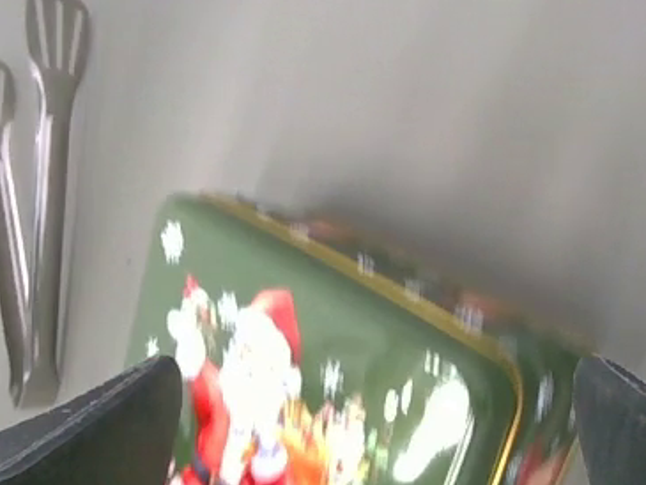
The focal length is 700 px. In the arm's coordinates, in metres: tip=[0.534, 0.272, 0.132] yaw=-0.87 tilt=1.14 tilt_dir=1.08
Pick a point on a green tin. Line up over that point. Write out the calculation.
Green tin: pixel (376, 450)
Going straight down, the gripper lands at: (479, 372)
Gap right in the picture ≈ -0.033 m
Gap up in the picture ≈ -0.022 m
Picture right, in the arm's axes = (cos(yaw), sin(yaw)) = (cos(-0.87), sin(-0.87)) = (0.645, -0.764)
Picture up, in the arm's axes = (-sin(yaw), cos(yaw)) = (0.764, 0.645)
Move = gap right × picture right + gap up × picture up = -0.033 × (0.645, -0.764) + (-0.022) × (0.764, 0.645) = (-0.038, 0.011) m
Target = tip + move = (0.534, 0.272) + (-0.038, 0.011) = (0.496, 0.283) m
Distance to move = √((-0.038)² + 0.011²) = 0.040 m
Lined up to begin with (within 0.02 m)? 0.040 ≥ 0.02, so no
